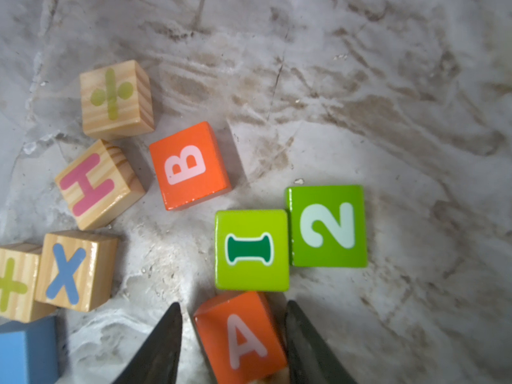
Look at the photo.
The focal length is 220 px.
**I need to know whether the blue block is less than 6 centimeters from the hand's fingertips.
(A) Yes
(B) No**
B

